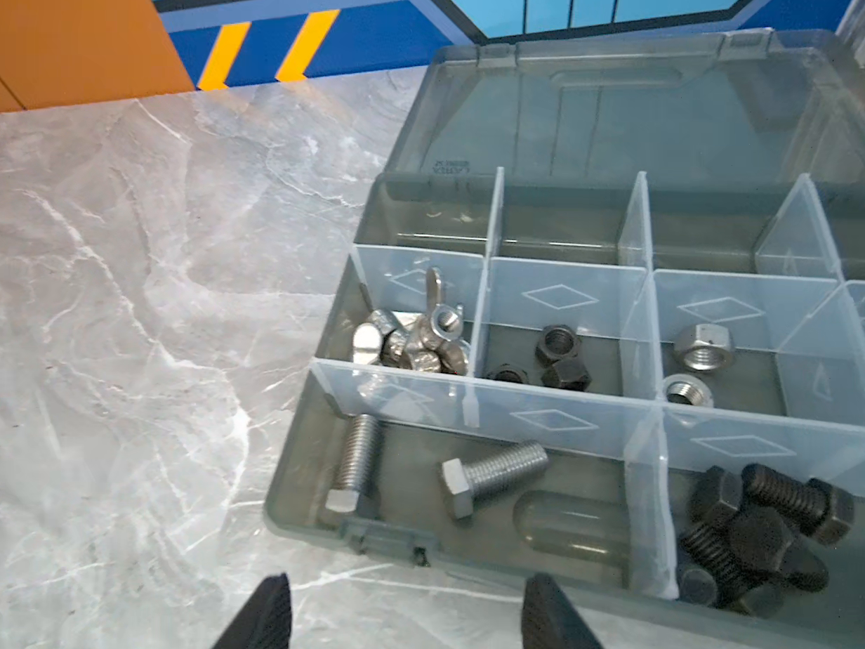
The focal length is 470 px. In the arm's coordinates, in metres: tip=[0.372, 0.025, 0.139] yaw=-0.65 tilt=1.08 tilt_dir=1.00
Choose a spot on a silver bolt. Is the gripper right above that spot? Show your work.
Silver bolt: at (474, 480)
Spot straight below the gripper: (447, 643)
Error right in the image ≈ 0.016 m
Error up in the image ≈ 0.056 m
Image right, in the arm's axes = (cos(yaw), sin(yaw)) = (cos(-0.65), sin(-0.65)) = (0.796, -0.605)
Image up, in the arm's axes = (-sin(yaw), cos(yaw)) = (0.605, 0.796)
Move = error right * image right + error up * image up = 0.016 * (0.796, -0.605) + 0.056 * (0.605, 0.796) = (0.047, 0.035) m
New position = tip + move = (0.372, 0.025) + (0.047, 0.035) = (0.419, 0.060) m
Length of the move = sqrt(0.047^2 + 0.035^2) = 0.059 m
Lined up (within 0.02 m)? 0.059 >= 0.02, so no
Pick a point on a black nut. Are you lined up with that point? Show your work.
Black nut: at (558, 343)
Spot straight below the gripper: (447, 643)
Error right in the image ≈ 0.068 m
Error up in the image ≈ 0.127 m
Image right, in the arm's axes = (cos(yaw), sin(yaw)) = (cos(-0.65), sin(-0.65)) = (0.796, -0.605)
Image up, in the arm's axes = (-sin(yaw), cos(yaw)) = (0.605, 0.796)
Move = error right * image right + error up * image up = 0.068 * (0.796, -0.605) + 0.127 * (0.605, 0.796) = (0.131, 0.060) m
New position = tip + move = (0.372, 0.025) + (0.131, 0.060) = (0.503, 0.085) m
Length of the move = sqrt(0.131^2 + 0.060^2) = 0.144 m
Lined up (within 0.02 m)? 0.144 >= 0.02, so no
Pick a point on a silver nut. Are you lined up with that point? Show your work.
Silver nut: at (703, 345)
Spot straight below the gripper: (447, 643)
Error right in the image ≈ 0.130 m
Error up in the image ≈ 0.109 m
Image right, in the arm's axes = (cos(yaw), sin(yaw)) = (cos(-0.65), sin(-0.65)) = (0.796, -0.605)
Image up, in the arm's axes = (-sin(yaw), cos(yaw)) = (0.605, 0.796)
Move = error right * image right + error up * image up = 0.130 * (0.796, -0.605) + 0.109 * (0.605, 0.796) = (0.169, 0.008) m
New position = tip + move = (0.372, 0.025) + (0.169, 0.008) = (0.541, 0.033) m
Length of the move = sqrt(0.169^2 + 0.008^2) = 0.169 m
Lined up (within 0.02 m)? 0.169 >= 0.02, so no
